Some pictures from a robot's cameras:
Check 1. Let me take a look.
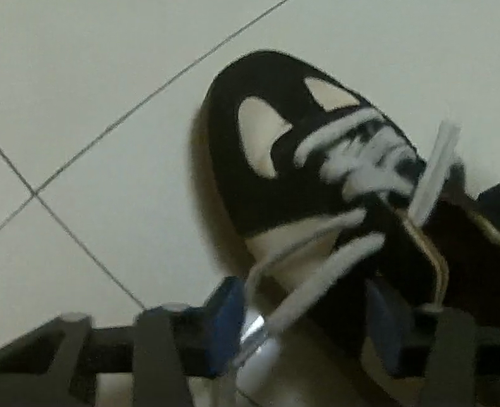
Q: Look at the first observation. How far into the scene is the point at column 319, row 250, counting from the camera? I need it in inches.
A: 7.6
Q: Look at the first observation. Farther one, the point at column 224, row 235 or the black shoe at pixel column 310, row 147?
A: point at column 224, row 235
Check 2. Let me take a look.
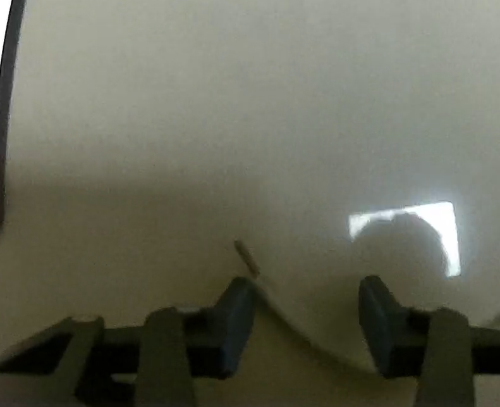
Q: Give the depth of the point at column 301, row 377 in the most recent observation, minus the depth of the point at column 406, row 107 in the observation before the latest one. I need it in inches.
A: -4.4
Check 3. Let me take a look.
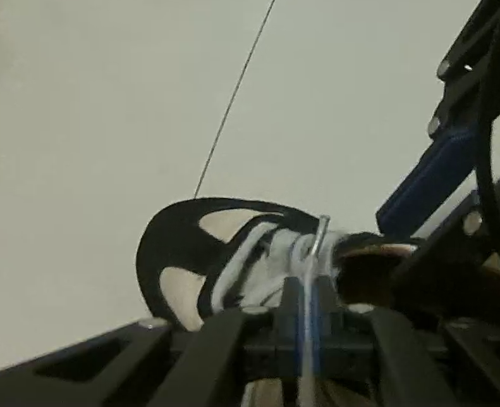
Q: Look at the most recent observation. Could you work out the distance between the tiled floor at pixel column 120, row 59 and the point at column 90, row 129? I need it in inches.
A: 3.3
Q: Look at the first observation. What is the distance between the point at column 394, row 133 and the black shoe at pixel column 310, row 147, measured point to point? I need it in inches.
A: 1.6
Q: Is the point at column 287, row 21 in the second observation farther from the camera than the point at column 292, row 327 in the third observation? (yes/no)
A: Yes.
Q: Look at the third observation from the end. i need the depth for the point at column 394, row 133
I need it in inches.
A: 8.1
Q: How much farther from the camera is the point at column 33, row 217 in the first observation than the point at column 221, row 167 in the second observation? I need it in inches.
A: 1.6
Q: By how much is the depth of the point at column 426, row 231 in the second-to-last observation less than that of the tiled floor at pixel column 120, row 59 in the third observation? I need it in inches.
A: 9.3
